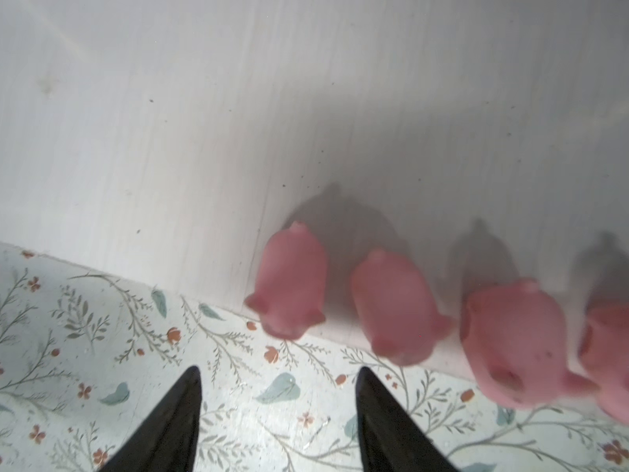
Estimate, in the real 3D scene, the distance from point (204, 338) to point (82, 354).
Approximately 10.4 centimeters
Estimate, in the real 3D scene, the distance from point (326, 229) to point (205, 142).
Approximately 7.5 centimeters
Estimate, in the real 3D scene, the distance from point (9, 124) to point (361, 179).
Approximately 20.0 centimeters
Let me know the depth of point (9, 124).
Approximately 12.8 centimeters
